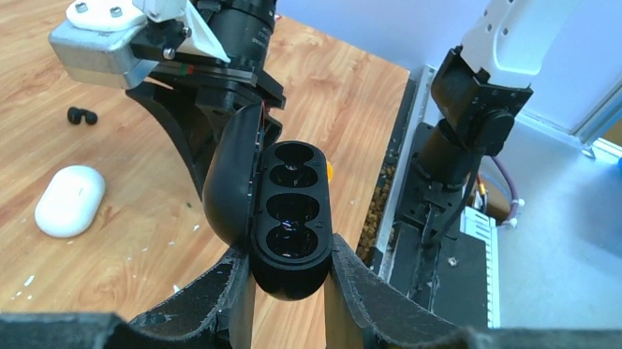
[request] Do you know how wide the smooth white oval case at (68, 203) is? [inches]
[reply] about 1.6 in
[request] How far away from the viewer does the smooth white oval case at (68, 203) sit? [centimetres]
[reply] about 30.2 cm
